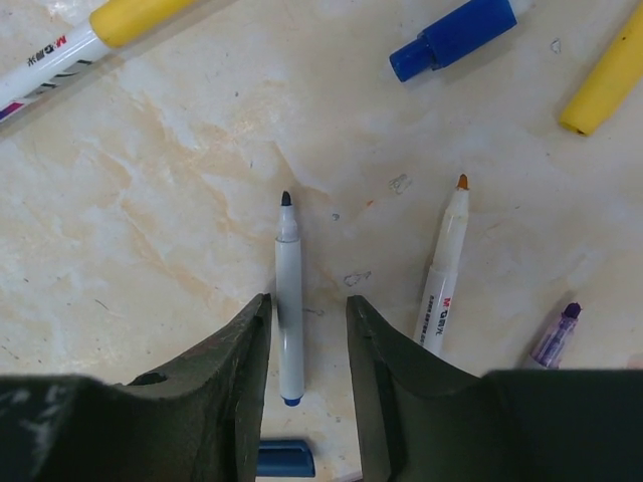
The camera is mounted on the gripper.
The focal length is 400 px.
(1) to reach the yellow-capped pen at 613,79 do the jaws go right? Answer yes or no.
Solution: yes
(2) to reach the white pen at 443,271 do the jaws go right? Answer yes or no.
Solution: yes
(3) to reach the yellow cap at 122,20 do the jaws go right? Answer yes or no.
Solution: no
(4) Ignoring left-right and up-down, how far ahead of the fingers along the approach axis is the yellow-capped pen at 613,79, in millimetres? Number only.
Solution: 28
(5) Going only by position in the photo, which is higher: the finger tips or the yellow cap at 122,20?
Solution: the yellow cap at 122,20
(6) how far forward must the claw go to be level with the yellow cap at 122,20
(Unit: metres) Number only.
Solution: 0.043
